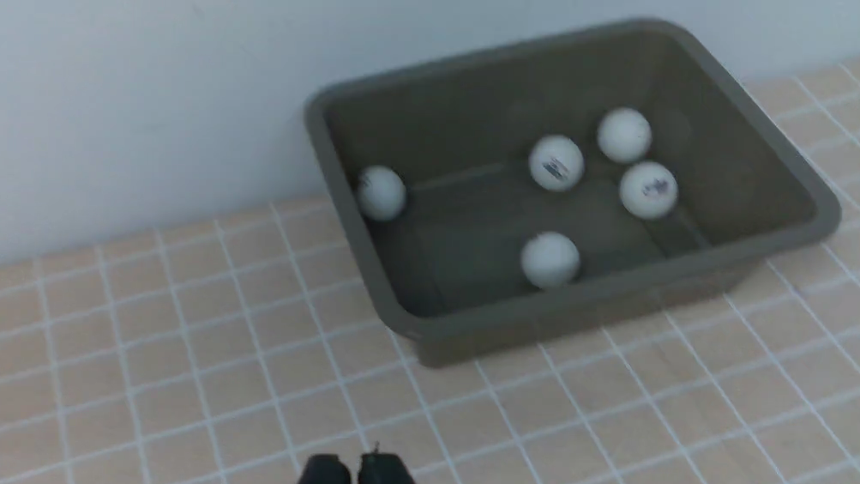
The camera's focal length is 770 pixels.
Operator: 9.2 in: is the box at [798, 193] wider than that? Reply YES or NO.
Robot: YES
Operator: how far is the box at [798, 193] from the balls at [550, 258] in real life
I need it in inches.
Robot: The distance separating the balls at [550, 258] and the box at [798, 193] is roughly 6.3 in.
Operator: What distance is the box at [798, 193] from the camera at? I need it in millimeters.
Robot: Looking through the camera, the box at [798, 193] is about 505 mm away.
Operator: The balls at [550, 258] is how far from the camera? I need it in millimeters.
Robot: The camera is separated from the balls at [550, 258] by 541 mm.
